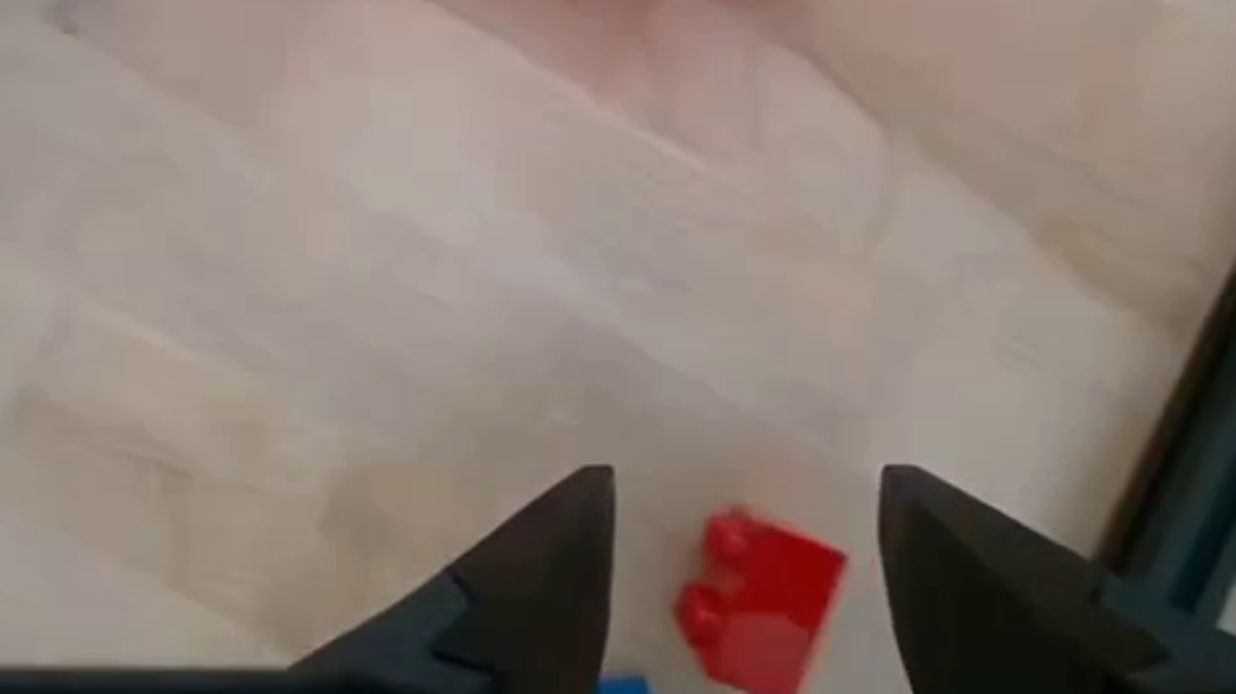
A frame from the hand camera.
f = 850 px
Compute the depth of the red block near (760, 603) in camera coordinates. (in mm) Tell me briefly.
The estimated depth of the red block near (760, 603) from the camera is 177 mm.
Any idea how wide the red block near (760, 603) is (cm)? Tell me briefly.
The width of the red block near (760, 603) is 3.0 cm.
